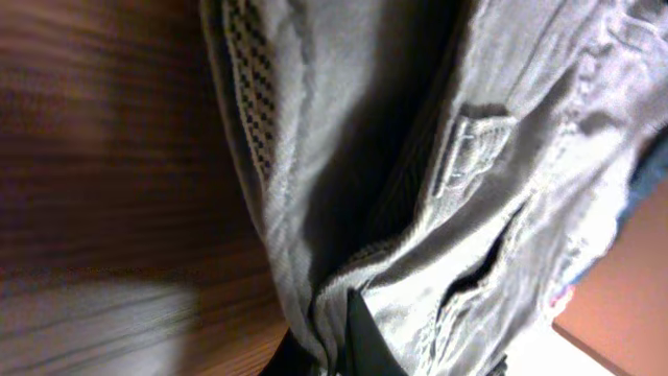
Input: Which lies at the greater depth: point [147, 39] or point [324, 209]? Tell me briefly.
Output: Point [324, 209], I'd say.
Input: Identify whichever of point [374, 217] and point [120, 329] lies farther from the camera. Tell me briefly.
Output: I think point [374, 217].
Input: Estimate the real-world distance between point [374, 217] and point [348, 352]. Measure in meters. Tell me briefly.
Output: I'd say 0.037 m.
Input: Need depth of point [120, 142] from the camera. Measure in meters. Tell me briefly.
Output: Estimated at 0.048 m.
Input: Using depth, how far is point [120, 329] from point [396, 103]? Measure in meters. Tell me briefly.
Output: I'd say 0.074 m.
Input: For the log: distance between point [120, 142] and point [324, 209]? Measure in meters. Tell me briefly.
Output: It's about 0.044 m.
